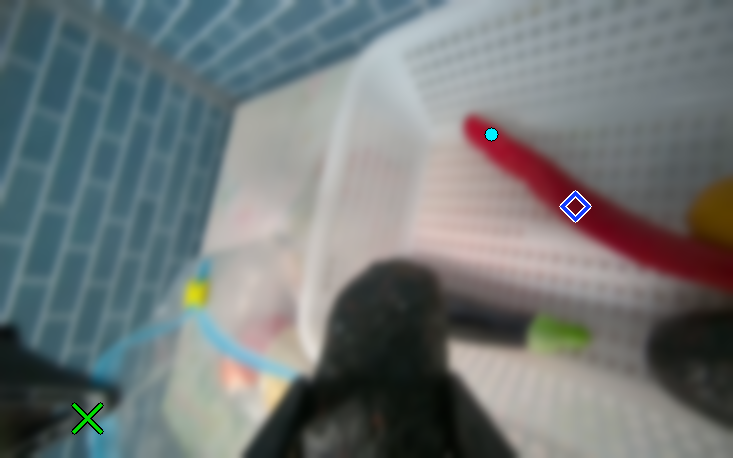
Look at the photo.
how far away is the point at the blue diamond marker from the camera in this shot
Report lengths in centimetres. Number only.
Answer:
18.9
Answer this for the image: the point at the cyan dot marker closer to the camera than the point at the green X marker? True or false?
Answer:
false
